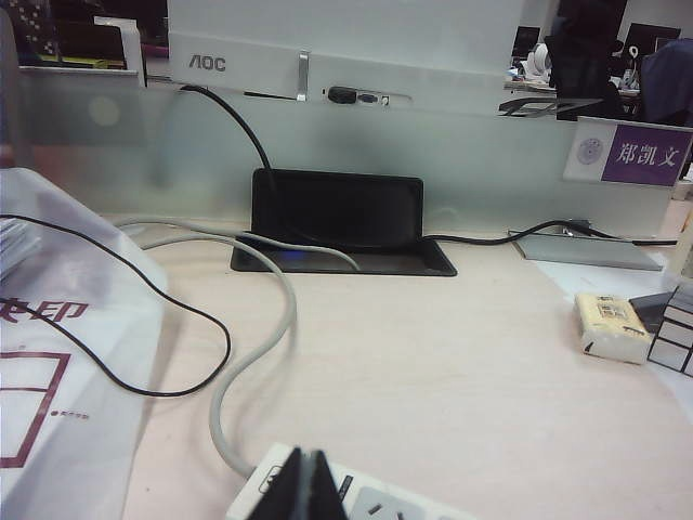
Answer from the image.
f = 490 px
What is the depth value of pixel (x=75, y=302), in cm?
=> 39.5 cm
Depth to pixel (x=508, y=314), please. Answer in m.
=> 0.504 m
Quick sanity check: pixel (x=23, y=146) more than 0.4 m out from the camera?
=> yep
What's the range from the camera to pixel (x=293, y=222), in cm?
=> 62.3 cm
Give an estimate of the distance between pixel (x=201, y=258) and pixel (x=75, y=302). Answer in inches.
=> 6.8 in
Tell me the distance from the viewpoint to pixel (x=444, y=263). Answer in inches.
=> 23.8 in
